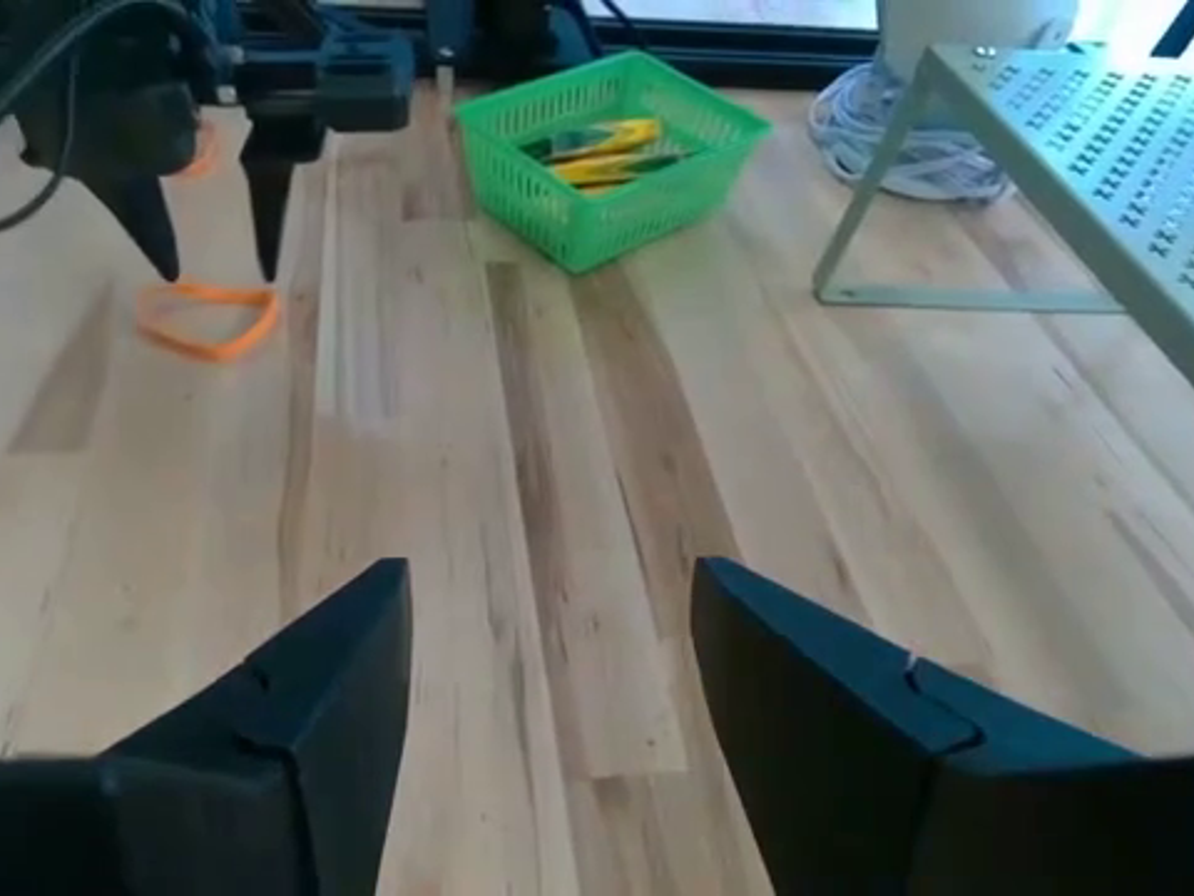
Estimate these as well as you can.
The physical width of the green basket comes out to 16.7 centimetres.
